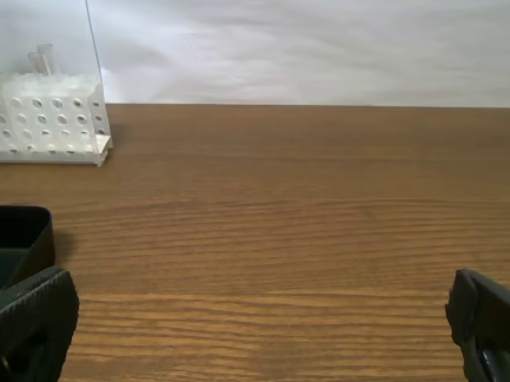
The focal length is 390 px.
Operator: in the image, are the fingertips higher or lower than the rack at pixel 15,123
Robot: lower
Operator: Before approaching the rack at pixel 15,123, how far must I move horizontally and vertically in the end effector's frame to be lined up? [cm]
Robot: left by 27.2, then down by 7.5
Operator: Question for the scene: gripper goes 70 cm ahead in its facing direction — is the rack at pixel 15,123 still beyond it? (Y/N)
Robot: N
